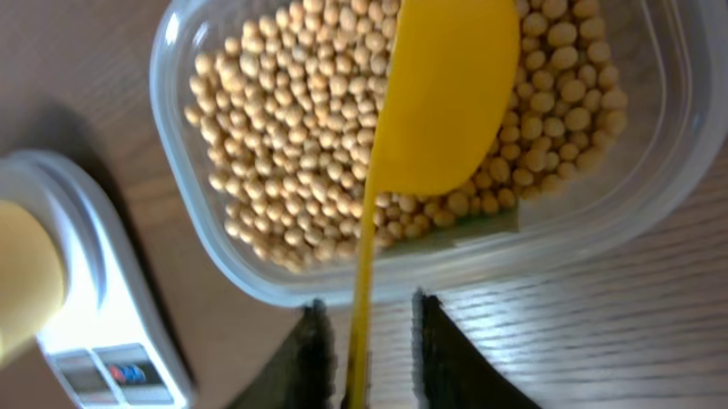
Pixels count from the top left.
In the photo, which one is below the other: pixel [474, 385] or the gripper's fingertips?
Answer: pixel [474, 385]
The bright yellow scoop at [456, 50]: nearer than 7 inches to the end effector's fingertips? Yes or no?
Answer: yes
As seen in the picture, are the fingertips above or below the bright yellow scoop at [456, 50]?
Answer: below
